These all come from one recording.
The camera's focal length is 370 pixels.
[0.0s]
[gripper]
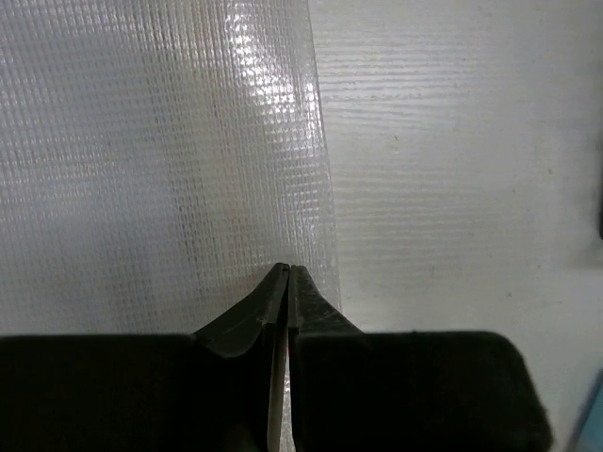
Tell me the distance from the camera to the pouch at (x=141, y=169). Seen from the camera, the pouch at (x=141, y=169) lies at a depth of 147 millimetres.
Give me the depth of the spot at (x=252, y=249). By my estimate, the spot at (x=252, y=249) is 158 millimetres from the camera.
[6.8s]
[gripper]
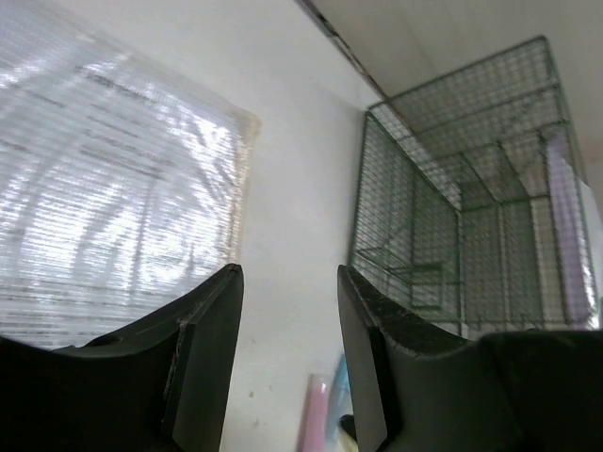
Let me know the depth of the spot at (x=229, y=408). From the lens, the spot at (x=229, y=408) is about 316 millimetres away.
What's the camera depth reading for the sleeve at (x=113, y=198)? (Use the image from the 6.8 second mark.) The photo places the sleeve at (x=113, y=198) at a depth of 271 millimetres.
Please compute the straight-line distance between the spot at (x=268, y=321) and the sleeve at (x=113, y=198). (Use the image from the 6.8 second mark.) The straight-line distance between the spot at (x=268, y=321) and the sleeve at (x=113, y=198) is 182 millimetres.
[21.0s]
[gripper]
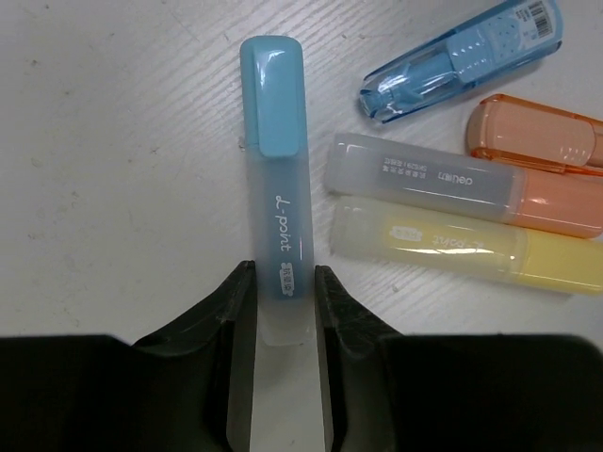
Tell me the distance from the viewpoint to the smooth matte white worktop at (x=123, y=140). The smooth matte white worktop at (x=123, y=140) is at a depth of 143 millimetres.
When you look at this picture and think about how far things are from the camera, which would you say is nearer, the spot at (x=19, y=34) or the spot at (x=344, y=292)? Depth-wise, of the spot at (x=19, y=34) and the spot at (x=344, y=292), the nearer is the spot at (x=344, y=292).
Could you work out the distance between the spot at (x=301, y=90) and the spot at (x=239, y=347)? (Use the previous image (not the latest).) The real-world distance between the spot at (x=301, y=90) and the spot at (x=239, y=347) is approximately 322 millimetres.
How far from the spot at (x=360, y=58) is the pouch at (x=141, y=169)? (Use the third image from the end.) The estimated distance from the spot at (x=360, y=58) to the pouch at (x=141, y=169) is 101 millimetres.
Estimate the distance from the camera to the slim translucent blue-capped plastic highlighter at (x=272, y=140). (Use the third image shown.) The slim translucent blue-capped plastic highlighter at (x=272, y=140) is at a depth of 132 millimetres.
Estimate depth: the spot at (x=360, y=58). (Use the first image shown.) The distance from the camera to the spot at (x=360, y=58) is 154 millimetres.
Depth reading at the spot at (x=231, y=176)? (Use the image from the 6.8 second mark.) The camera's distance to the spot at (x=231, y=176) comes out to 360 millimetres.
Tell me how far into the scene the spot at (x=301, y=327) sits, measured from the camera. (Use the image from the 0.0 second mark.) The range from the camera to the spot at (x=301, y=327) is 83 millimetres.
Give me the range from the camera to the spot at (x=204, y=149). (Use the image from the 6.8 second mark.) The spot at (x=204, y=149) lies at roughly 341 millimetres from the camera.
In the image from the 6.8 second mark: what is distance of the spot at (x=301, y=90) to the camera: Along the camera's viewing axis, the spot at (x=301, y=90) is 471 millimetres out.
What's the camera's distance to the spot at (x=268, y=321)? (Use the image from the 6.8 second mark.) The camera is separated from the spot at (x=268, y=321) by 366 millimetres.
